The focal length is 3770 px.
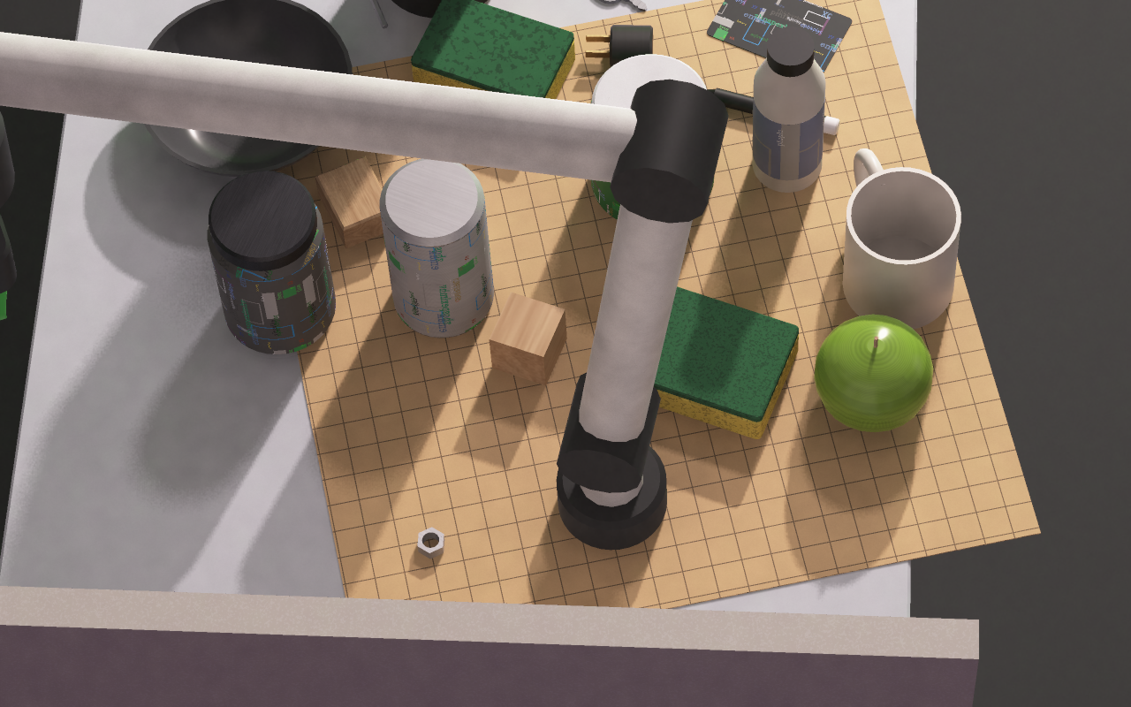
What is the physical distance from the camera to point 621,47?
253.3 centimetres

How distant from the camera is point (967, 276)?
3.407m

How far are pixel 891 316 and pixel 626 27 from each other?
0.923 feet

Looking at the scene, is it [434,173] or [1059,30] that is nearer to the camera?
[434,173]

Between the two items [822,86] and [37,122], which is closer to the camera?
[822,86]

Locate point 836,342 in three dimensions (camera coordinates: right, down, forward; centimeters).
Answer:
(17.0, -0.7, 237.0)

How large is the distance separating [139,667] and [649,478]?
63.3 centimetres

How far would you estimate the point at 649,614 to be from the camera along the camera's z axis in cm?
173.9

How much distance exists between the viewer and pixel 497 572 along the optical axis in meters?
2.367

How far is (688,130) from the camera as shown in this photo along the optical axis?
1.993 metres

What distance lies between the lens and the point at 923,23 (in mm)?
3545

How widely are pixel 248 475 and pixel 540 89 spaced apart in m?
0.330

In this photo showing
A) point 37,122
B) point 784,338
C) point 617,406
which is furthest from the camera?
point 37,122

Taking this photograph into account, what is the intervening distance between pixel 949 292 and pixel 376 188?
1.250ft

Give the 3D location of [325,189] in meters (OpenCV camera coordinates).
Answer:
(-0.158, -0.108, 2.483)

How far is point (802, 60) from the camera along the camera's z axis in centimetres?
238.5

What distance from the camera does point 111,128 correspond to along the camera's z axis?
2.545m

